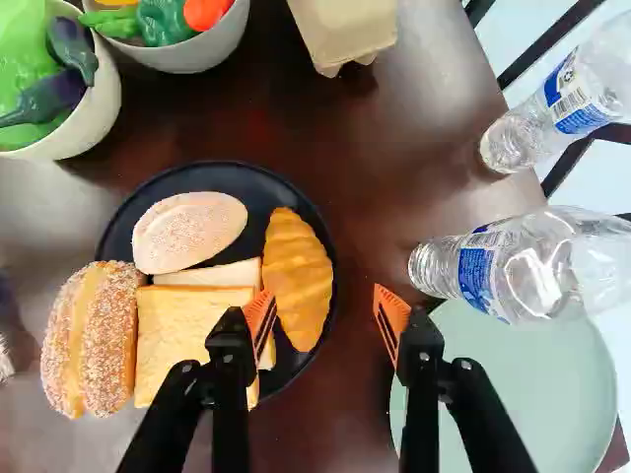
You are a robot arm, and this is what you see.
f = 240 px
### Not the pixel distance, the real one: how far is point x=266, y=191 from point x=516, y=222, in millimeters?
about 216 millimeters

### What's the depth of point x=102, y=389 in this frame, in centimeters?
about 18.4 centimeters

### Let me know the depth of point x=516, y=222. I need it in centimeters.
about 14.0 centimeters

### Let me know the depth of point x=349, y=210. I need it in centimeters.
about 26.5 centimeters

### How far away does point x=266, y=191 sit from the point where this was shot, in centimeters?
about 25.4 centimeters

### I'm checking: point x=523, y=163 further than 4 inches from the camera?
yes

